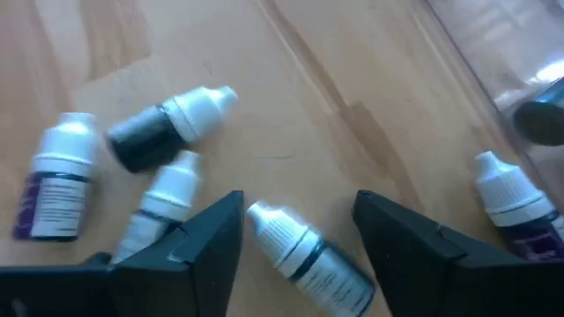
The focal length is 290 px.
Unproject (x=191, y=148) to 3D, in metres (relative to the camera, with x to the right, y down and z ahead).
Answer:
(-0.033, -0.004, 0.107)

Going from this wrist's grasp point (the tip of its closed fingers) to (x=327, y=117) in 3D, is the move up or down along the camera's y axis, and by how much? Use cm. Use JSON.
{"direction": "up", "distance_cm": 3.4}

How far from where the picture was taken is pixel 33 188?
88mm

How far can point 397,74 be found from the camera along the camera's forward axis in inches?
4.44

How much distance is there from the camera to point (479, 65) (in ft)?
0.372

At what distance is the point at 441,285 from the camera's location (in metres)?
0.063

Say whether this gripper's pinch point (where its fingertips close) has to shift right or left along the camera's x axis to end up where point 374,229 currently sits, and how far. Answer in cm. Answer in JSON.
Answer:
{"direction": "right", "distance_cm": 1.9}

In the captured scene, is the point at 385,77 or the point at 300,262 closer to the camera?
the point at 300,262

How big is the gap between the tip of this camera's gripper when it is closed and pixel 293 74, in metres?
0.052

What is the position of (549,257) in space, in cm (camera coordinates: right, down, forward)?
(8.0, 3.0, 8.5)

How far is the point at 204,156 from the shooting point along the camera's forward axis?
0.106 meters

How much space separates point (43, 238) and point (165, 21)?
9.1 cm

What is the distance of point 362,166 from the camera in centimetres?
10.5

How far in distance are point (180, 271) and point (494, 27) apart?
145mm

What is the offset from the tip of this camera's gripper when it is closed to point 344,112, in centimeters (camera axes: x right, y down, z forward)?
(1.3, -3.6, 0.0)

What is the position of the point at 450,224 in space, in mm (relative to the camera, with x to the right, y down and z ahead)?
(60, 23, 100)

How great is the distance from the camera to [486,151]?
10.5cm

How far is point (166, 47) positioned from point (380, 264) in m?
0.114

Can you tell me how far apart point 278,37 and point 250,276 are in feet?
0.301

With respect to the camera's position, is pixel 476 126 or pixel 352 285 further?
pixel 476 126

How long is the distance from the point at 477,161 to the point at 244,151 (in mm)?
83

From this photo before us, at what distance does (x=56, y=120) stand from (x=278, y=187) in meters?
0.089

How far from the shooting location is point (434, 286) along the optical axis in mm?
65

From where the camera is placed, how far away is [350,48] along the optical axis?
0.116 metres
